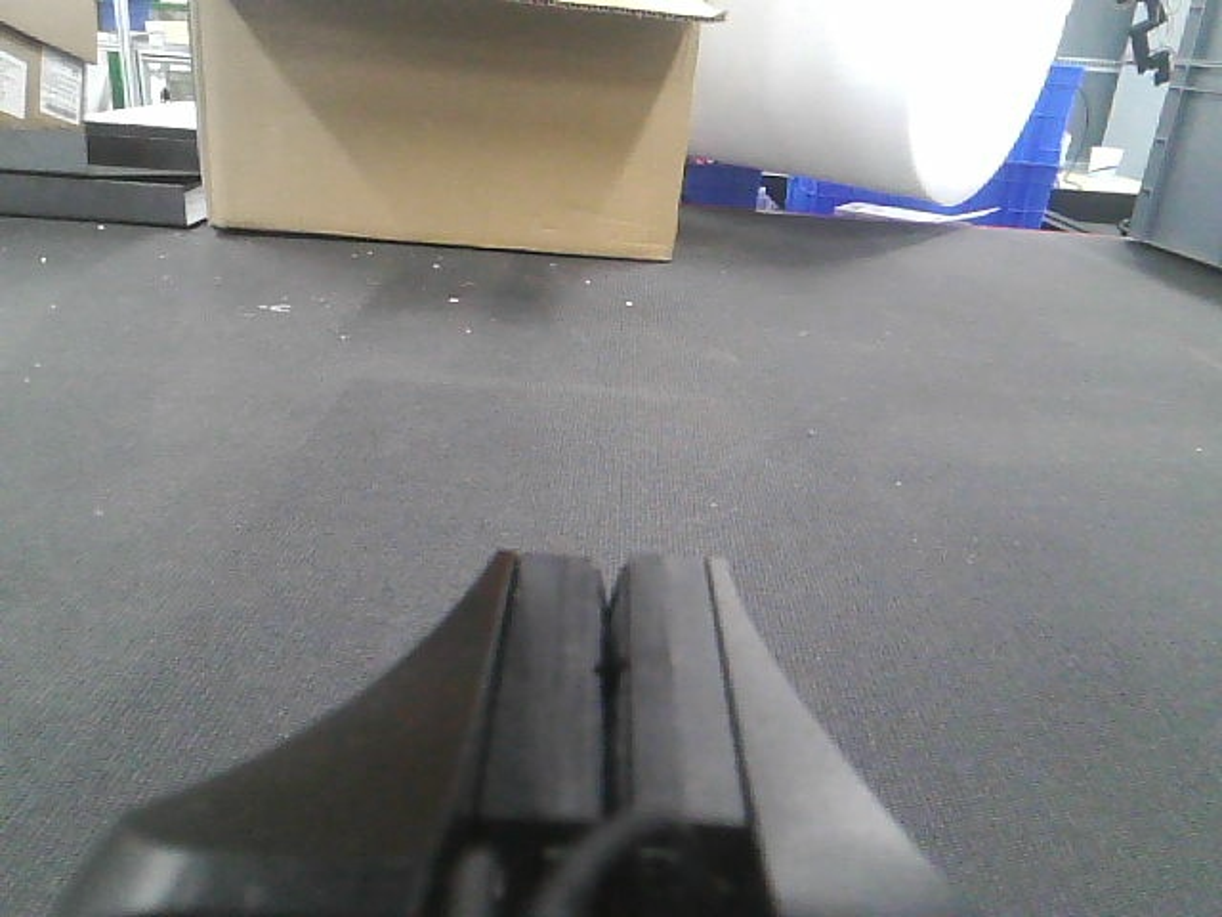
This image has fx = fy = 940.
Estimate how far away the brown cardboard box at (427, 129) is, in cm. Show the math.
Real span: about 44.7 cm
Edges: (201, 129), (688, 129)
Apparent span = 688 - 201 = 487 px
Distance from the camera = focal length * real span / apparent span = 940 * 44.7 / 487 = 86.3 cm
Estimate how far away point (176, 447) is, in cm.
47.3
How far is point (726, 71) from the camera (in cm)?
108.3
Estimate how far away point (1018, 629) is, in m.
0.38
